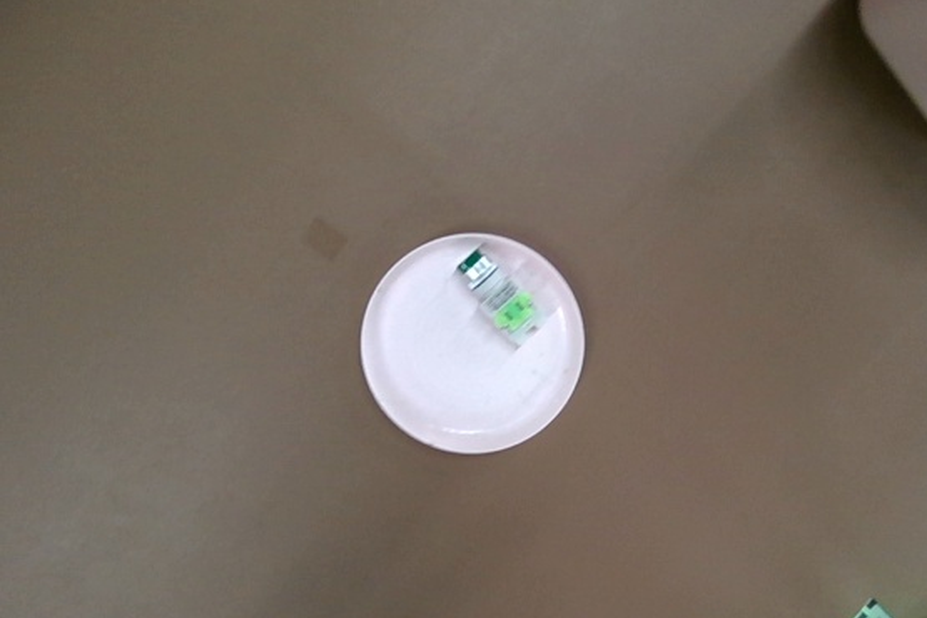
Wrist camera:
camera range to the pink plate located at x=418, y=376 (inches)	21.7
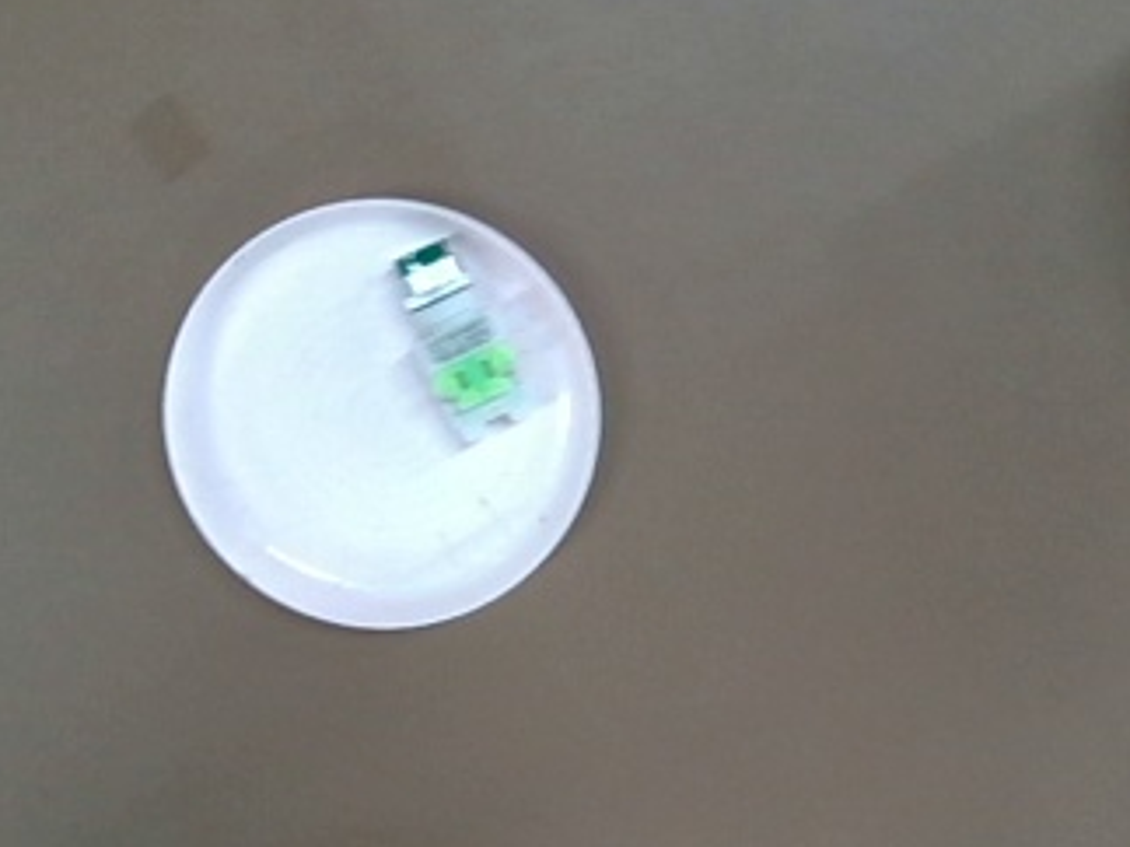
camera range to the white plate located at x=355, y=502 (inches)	23.7
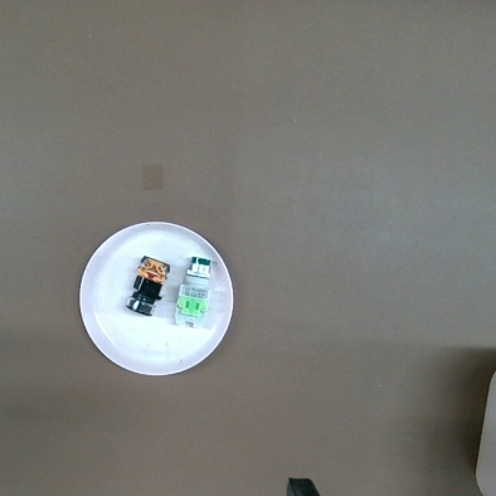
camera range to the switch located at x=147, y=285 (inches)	22.5
